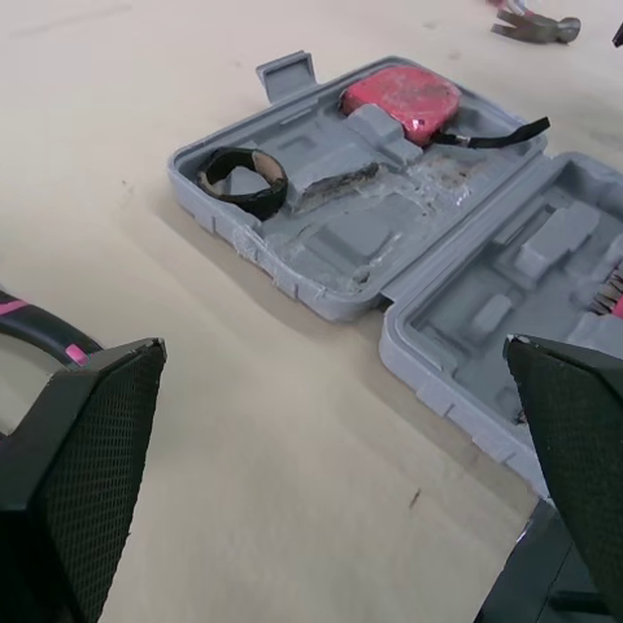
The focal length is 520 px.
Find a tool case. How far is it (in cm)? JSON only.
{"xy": [487, 245], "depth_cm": 24.1}
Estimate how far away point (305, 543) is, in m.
0.166
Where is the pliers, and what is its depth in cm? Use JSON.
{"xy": [530, 26], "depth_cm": 43.9}
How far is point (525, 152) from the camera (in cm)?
30.1
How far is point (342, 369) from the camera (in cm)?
20.8
